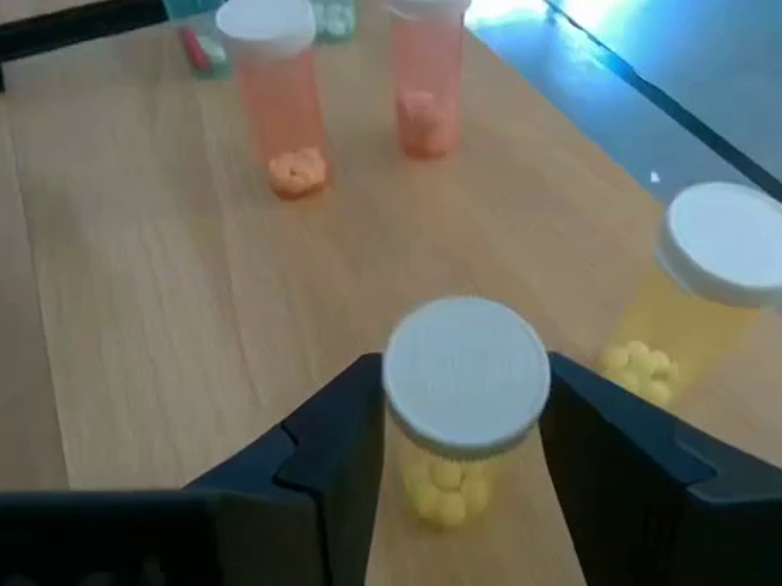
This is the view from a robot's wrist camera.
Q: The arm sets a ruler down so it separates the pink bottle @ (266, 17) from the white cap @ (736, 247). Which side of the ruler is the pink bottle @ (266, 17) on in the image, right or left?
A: left
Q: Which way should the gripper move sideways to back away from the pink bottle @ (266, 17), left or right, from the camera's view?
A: right
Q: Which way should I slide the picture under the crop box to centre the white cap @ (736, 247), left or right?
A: left
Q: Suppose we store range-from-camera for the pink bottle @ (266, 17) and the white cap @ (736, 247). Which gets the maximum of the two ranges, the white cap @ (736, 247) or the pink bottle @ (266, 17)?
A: the pink bottle
